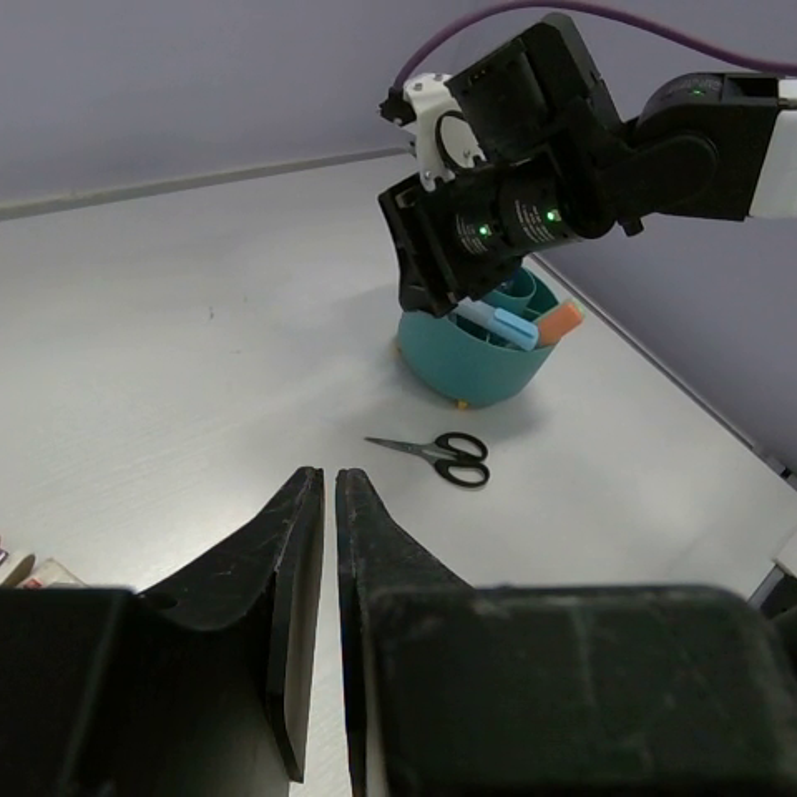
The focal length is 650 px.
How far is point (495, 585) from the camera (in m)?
0.520
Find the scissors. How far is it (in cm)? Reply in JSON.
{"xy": [442, 452], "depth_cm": 59.3}
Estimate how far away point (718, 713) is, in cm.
3.0
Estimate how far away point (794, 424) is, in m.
0.743
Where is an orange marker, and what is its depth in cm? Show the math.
Pixel: (557, 322)
Edges: (539, 335), (578, 310)
Span in pixels = √((578 − 539)² + (335 − 310)²) = 46 px
True span ≈ 4.1 cm
Distance = focal length × true span ÷ span in pixels = 650 × 4.1 ÷ 46 = 57.9 cm
